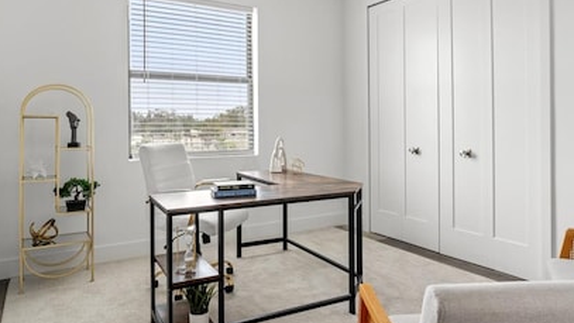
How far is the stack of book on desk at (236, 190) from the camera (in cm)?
249.0
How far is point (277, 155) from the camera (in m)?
3.71
